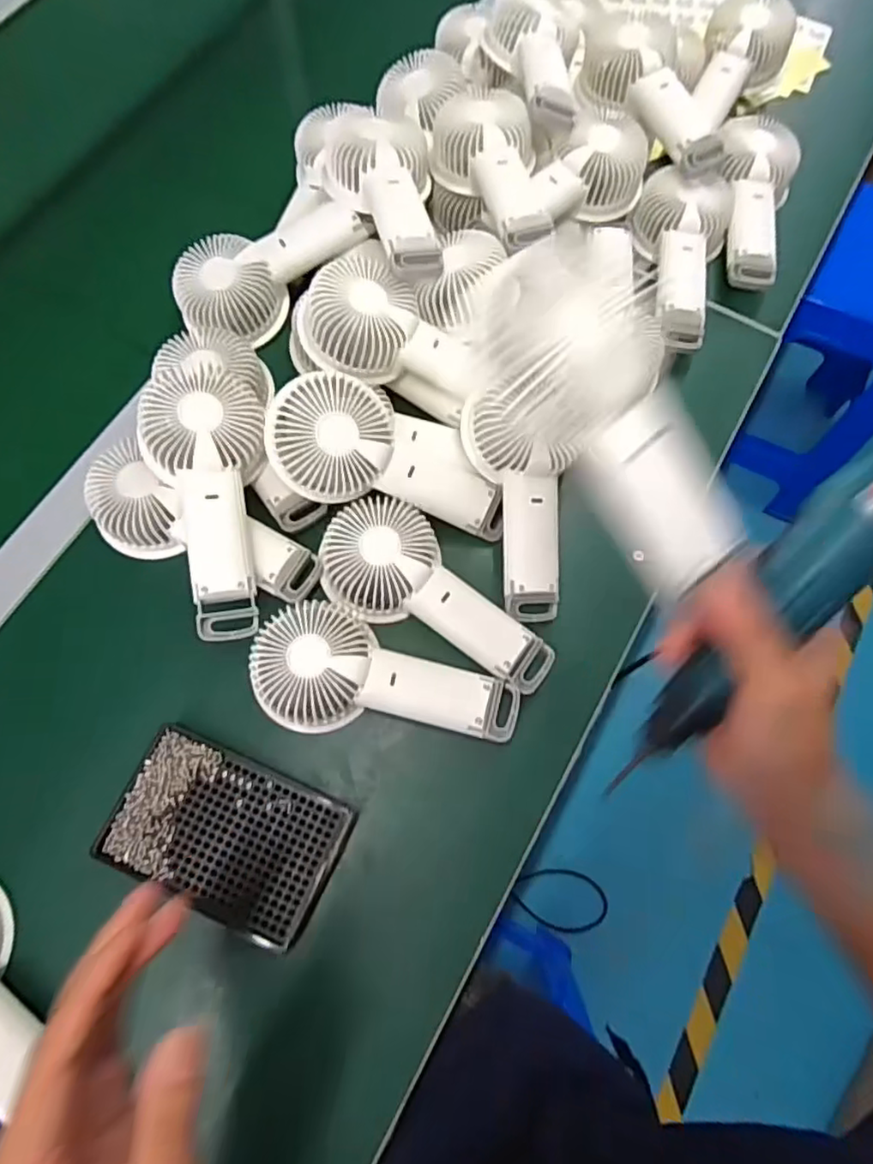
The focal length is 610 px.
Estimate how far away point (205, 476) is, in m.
0.406
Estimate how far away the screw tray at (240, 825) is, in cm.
39.7
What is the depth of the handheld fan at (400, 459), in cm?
44.1
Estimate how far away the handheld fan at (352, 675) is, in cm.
41.9
